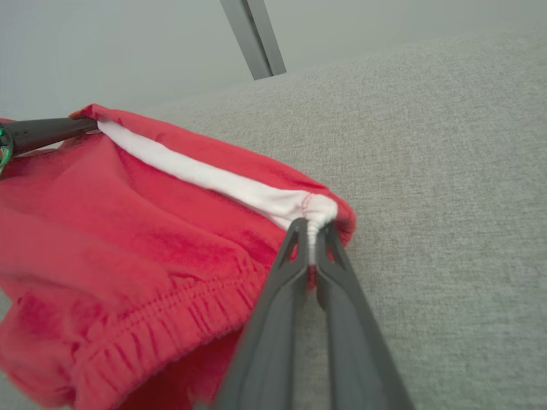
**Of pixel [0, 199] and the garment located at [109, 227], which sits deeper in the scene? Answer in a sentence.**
Out of pixel [0, 199] and the garment located at [109, 227], the one further from the camera is pixel [0, 199].

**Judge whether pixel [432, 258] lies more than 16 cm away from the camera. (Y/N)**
N

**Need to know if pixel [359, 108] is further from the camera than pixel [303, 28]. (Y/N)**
N

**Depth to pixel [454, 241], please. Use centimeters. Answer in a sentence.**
Judging by eye, pixel [454, 241] is 11.0 cm from the camera.

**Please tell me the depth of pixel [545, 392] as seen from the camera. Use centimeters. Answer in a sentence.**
The estimated depth of pixel [545, 392] from the camera is 7.2 cm.

